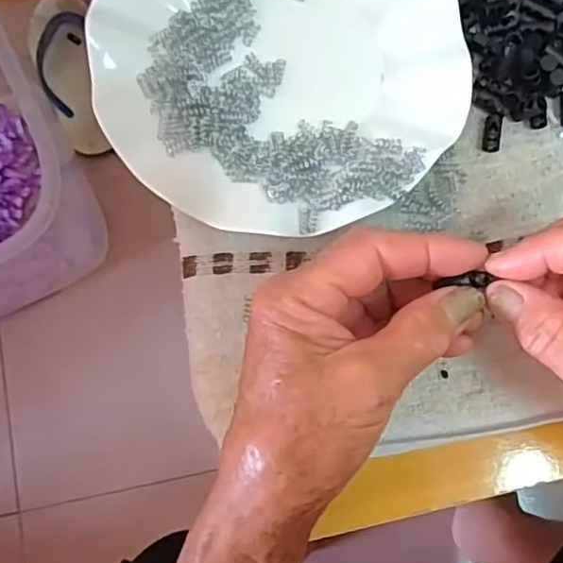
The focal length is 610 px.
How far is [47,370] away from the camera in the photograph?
0.814 m

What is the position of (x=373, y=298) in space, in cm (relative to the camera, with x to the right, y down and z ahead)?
(4.3, 0.7, 27.5)

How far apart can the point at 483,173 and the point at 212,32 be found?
0.528 ft

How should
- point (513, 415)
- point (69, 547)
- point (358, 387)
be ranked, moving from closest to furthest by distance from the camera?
point (358, 387) → point (513, 415) → point (69, 547)

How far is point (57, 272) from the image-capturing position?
32.17 inches

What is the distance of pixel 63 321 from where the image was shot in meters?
0.819

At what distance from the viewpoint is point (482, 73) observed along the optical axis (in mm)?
316

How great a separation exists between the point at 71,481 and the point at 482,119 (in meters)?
0.691

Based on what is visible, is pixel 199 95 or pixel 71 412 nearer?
pixel 199 95

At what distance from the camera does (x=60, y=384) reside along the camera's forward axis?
2.674 ft

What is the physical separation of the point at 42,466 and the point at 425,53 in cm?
70.2

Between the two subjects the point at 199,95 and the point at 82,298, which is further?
the point at 82,298

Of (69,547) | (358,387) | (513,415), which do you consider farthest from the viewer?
(69,547)

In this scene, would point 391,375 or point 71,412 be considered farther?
point 71,412

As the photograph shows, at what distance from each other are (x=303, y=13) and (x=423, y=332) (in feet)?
0.648

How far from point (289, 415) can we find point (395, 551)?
634 mm

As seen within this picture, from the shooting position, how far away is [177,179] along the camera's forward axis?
0.999 ft

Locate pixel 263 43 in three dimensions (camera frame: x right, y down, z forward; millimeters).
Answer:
(-8, -128, 328)

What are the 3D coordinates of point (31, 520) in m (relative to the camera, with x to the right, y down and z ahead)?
(-0.296, 0.288, 0.782)

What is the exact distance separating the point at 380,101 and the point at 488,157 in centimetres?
6.5

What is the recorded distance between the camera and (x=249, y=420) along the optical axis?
224 millimetres

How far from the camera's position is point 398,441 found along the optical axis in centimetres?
29.2

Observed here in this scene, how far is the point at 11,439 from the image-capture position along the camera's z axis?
2.605 feet
